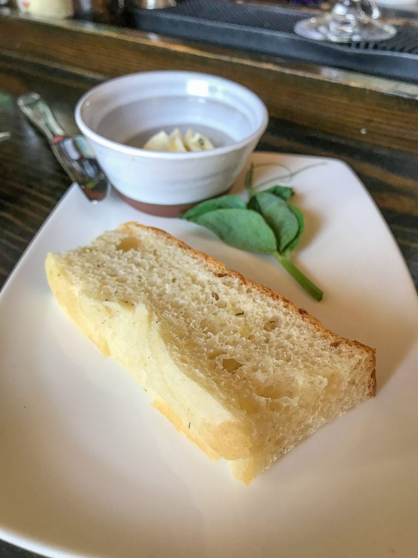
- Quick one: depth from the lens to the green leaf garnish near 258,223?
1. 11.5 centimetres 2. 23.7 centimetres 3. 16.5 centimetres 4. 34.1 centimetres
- 2
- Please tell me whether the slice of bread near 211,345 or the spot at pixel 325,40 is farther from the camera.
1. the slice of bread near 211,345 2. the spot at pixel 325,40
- 2
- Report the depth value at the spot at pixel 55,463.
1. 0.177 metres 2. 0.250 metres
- 1
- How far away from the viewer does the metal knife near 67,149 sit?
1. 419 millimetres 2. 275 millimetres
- 2
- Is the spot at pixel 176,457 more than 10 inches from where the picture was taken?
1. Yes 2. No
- 2
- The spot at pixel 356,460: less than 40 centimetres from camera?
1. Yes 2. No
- 1
